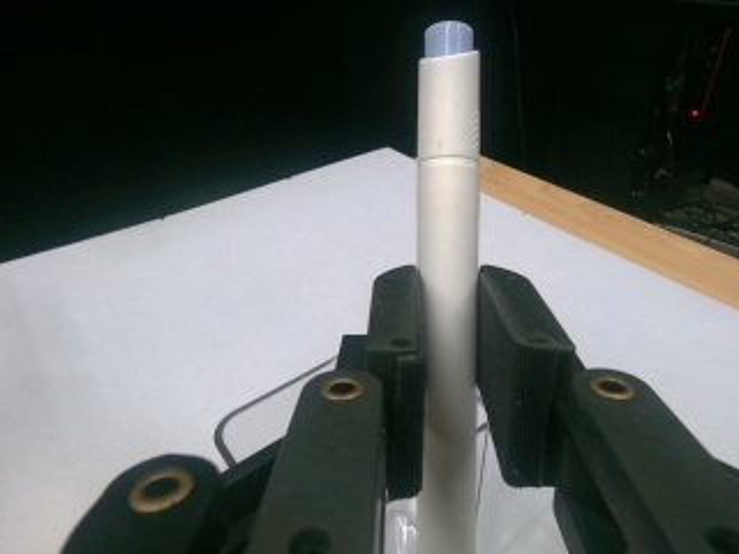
**Question:** The white pen at pixel [449, 287] — depth?
a: 374 mm
b: 86 mm
c: 179 mm
d: 782 mm
**Answer:** b

**Question:** When you look at this photo, can you tell me which of the two, the point at [234, 192] or the point at [252, 264], is positioned farther away from the camera that took it?
a: the point at [252, 264]
b: the point at [234, 192]
**Answer:** b

**Question:** Guess how far the point at [633, 84] is from the lens.
a: 641 mm
b: 294 mm
c: 1398 mm
d: 3047 mm
**Answer:** c

**Question:** The point at [474, 86] vs the point at [114, 342], which is nearer the lens?
a: the point at [474, 86]
b: the point at [114, 342]
**Answer:** a

**Question:** What distance is the point at [714, 171] from the camera at?
a: 1702 mm
b: 3307 mm
c: 6425 mm
d: 12485 mm
**Answer:** a

**Question:** Report the depth value at the point at [285, 421].
a: 187 mm
b: 262 mm
c: 367 mm
**Answer:** b

